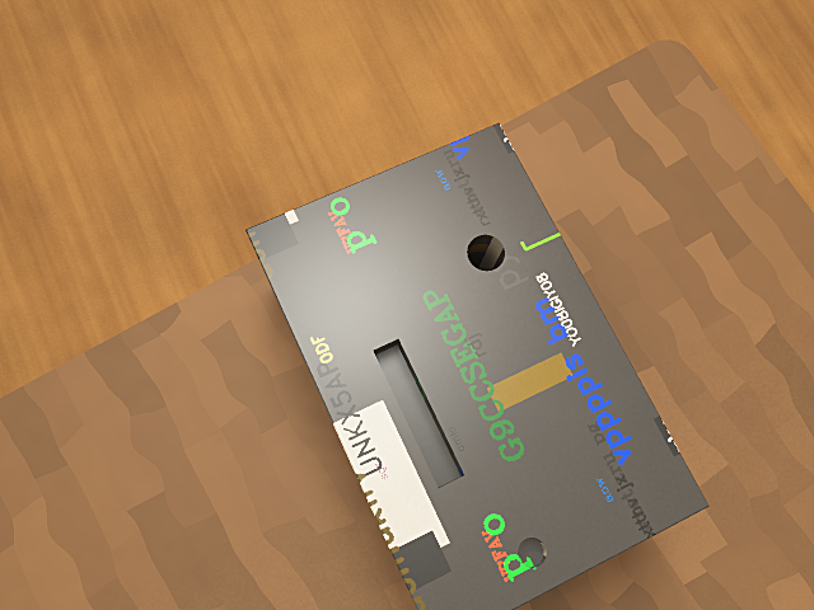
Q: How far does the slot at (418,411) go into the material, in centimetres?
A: 1
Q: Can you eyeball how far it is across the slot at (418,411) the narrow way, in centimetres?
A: 1
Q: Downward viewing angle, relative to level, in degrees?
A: 76
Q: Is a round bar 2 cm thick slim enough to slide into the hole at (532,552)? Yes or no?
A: No
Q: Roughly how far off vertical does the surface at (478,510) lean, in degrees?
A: 90
